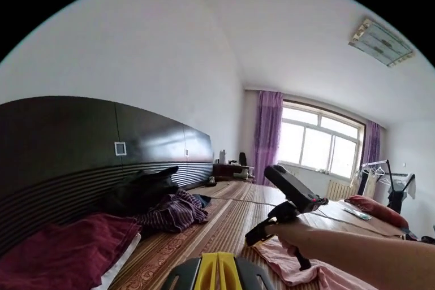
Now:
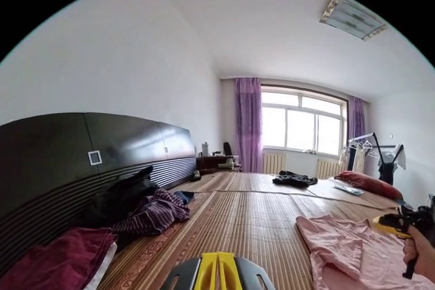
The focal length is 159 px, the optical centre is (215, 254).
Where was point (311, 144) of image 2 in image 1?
[325, 164]
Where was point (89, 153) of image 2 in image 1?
[115, 143]
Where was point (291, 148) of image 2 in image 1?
[304, 166]
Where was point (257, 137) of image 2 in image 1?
[273, 151]
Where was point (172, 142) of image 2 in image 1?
[193, 145]
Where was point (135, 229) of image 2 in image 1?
[155, 224]
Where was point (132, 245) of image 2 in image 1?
[151, 239]
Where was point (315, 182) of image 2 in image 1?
[326, 202]
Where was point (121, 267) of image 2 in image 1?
[141, 257]
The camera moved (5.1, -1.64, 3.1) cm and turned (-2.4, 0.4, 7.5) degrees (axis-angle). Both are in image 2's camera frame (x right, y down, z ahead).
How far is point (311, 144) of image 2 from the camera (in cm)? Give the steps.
In image 1: (325, 164)
Lens distortion: too large to triangulate
Estimated depth ≈ 326.7 cm
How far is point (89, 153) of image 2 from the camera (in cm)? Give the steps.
In image 1: (115, 143)
Lens distortion: too large to triangulate
Estimated depth ≈ 61.3 cm
